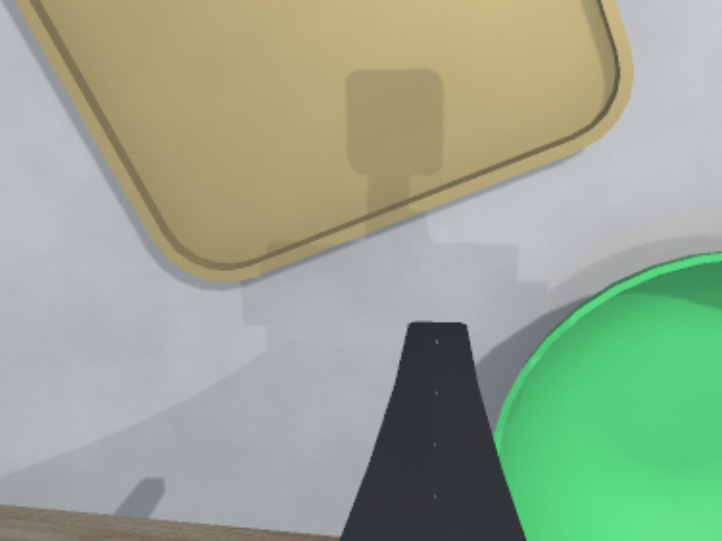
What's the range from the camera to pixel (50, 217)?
approximately 326 mm
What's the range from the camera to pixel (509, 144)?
approximately 294 mm
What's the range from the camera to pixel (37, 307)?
approximately 343 mm
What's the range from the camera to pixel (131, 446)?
approximately 369 mm
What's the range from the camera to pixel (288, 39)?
approximately 285 mm
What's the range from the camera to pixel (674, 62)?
approximately 279 mm
